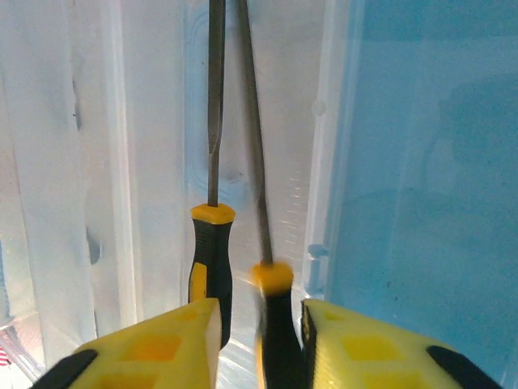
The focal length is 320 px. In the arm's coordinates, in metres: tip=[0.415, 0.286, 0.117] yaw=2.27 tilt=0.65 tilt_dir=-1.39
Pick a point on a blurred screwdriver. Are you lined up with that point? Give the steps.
Blurred screwdriver: pixel (273, 325)
Going straight down, the gripper lands at: (273, 305)
Offset right in the picture ≈ 0.000 m
Offset up in the picture ≈ -0.006 m
Picture right, in the arm's axes = (cos(yaw), sin(yaw)) = (cos(2.27), sin(2.27)) = (-0.644, 0.765)
Picture up, in the arm's axes = (-sin(yaw), cos(yaw)) = (-0.765, -0.644)
Move = offset right * picture right + offset up * picture up = 0.000 * (-0.644, 0.765) + (-0.006) * (-0.765, -0.644) = (0.005, 0.004) m
Goal = tip + move = (0.415, 0.286) + (0.005, 0.004) = (0.420, 0.290) m
Distance to move = sqrt(0.005^2 + 0.004^2) = 0.006 m
Lined up (within 0.02 m)? 0.006 < 0.02, so yes
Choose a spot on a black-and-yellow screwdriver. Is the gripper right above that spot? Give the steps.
Black-and-yellow screwdriver: pixel (211, 251)
Going straight down, the gripper lands at: (273, 305)
Offset right in the picture ≈ -0.032 m
Offset up in the picture ≈ 0.010 m
Picture right, in the arm's axes = (cos(yaw), sin(yaw)) = (cos(2.27), sin(2.27)) = (-0.644, 0.765)
Picture up, in the arm's axes = (-sin(yaw), cos(yaw)) = (-0.765, -0.644)
Move = offset right * picture right + offset up * picture up = -0.032 * (-0.644, 0.765) + 0.010 * (-0.765, -0.644) = (0.013, -0.031) m
Goal = tip + move = (0.415, 0.286) + (0.013, -0.031) = (0.428, 0.255) m
Distance to move = sqrt(0.013^2 + (-0.031)^2) = 0.034 m
Lined up (within 0.02 m)? 0.034 >= 0.02, so no
